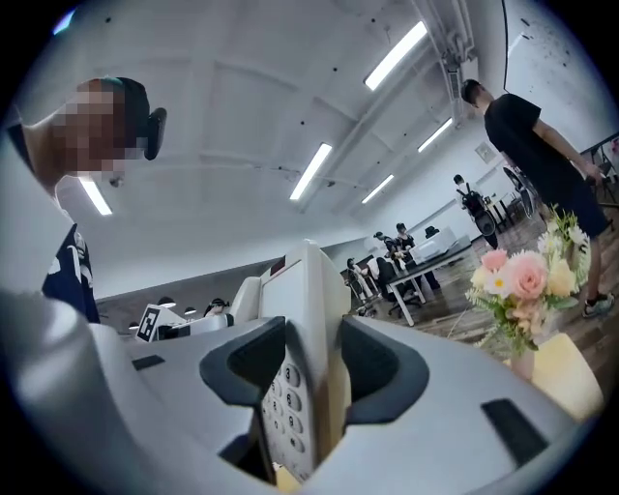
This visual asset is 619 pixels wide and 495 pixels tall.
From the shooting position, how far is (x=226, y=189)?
295.3 cm

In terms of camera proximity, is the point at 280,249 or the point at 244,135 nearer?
the point at 244,135

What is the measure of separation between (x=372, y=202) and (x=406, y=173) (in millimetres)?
1785

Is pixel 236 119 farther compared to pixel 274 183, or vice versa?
pixel 274 183

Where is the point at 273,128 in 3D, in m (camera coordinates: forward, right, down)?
(2.193, -0.718, -2.143)

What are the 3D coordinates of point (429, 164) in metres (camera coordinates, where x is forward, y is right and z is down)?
(3.801, 3.969, -2.751)

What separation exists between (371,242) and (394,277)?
4490 millimetres

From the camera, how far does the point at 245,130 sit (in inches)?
79.40

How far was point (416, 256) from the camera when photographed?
1826 millimetres

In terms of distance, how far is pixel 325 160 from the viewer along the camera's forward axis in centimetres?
330.0

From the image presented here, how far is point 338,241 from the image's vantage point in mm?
5096

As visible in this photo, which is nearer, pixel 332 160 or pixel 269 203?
pixel 332 160

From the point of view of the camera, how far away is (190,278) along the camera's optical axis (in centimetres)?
237.9

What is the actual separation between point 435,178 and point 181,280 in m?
7.489

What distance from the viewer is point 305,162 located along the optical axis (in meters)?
3.201

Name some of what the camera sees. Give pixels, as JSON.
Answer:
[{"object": "pale vase", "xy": [522, 362]}]

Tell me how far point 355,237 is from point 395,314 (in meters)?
3.615

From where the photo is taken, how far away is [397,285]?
7.396ft
